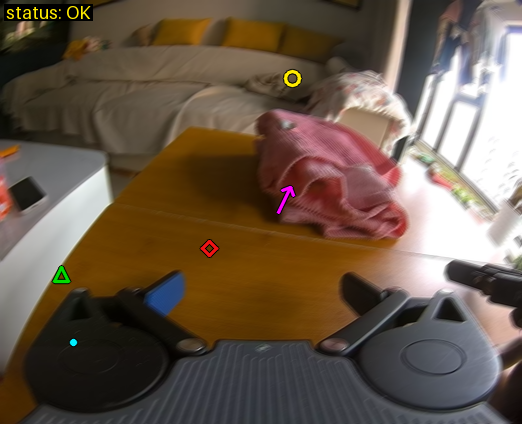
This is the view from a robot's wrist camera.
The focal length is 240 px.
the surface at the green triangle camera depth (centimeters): 13
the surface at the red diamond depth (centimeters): 19
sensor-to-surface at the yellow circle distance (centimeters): 129
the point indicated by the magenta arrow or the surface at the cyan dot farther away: point indicated by the magenta arrow
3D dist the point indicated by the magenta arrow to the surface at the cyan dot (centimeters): 19
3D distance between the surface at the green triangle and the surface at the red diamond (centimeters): 12
